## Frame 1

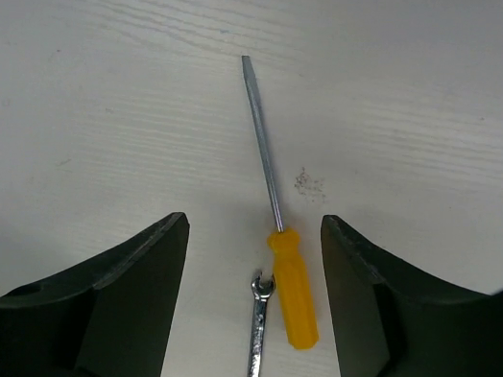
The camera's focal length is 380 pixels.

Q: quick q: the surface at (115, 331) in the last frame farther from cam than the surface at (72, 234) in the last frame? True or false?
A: false
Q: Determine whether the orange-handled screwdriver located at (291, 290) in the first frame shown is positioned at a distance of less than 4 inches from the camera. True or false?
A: false
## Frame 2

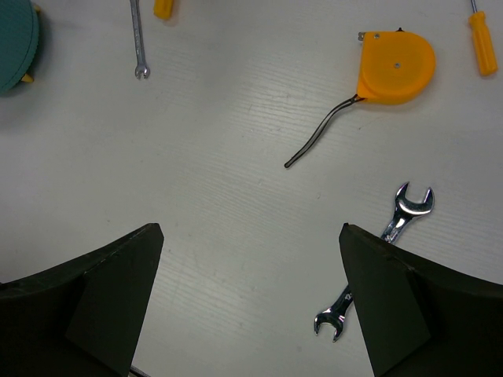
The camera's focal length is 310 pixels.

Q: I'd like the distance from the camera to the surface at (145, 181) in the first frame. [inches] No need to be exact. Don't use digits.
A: eight inches
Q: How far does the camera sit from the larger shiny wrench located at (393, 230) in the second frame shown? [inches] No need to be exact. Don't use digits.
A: ten inches
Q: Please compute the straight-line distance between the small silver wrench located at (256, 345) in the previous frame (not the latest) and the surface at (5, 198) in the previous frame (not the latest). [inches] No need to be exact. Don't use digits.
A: six inches
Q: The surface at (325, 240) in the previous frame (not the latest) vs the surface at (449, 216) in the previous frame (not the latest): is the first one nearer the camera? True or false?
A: true
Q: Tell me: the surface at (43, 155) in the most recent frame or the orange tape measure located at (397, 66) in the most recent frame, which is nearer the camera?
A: the orange tape measure located at (397, 66) in the most recent frame
